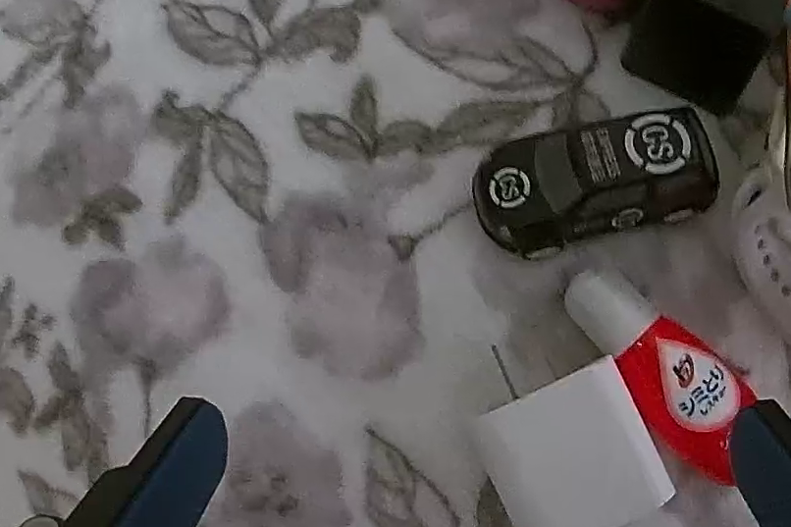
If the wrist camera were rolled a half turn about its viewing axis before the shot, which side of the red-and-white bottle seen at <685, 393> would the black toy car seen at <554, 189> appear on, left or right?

right

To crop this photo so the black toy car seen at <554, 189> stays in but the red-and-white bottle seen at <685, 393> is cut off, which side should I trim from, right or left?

right

